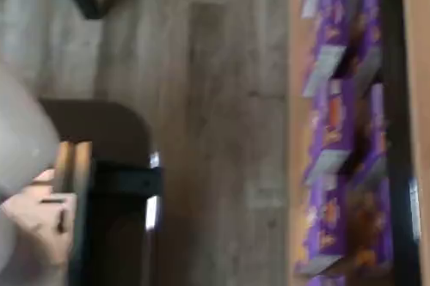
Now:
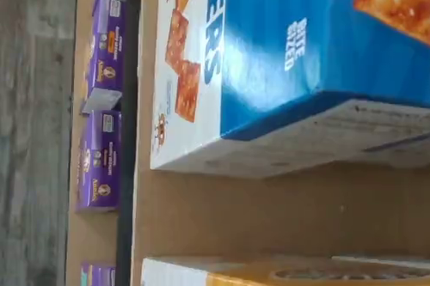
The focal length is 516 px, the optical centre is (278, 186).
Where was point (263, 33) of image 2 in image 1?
out of view
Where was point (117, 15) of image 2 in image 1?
[332, 188]
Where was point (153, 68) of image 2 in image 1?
out of view
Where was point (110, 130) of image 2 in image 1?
out of view
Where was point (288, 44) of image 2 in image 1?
out of view
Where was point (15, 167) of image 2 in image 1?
out of view
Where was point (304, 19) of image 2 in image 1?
out of view
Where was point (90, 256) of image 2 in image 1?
out of view
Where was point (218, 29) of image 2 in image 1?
out of view
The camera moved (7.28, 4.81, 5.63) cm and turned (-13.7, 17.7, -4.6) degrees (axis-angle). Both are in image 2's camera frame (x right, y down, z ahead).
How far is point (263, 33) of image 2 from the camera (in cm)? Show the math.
Same point in image 1: out of view, so can't triangulate
Depth by eye: about 16.8 cm
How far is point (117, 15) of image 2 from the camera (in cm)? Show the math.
Same point in image 1: (332, 188)
Lens distortion: small
Corrected for the turn = (332, 188) rotated by (13.7, -17.7, 4.6) degrees = (174, 58)
Shift in x = 174 - 117 = 57 px
Pixels from centre = 174 - 278 = -104 px
Depth = (focal length * move right - pixels from centre * move ahead) / shift = (516 * 7.28 - (-104) * 5.63) / 57 = (3756.48 - (-585.52)) / 57 = 4342 / 57 = 76.2 cm
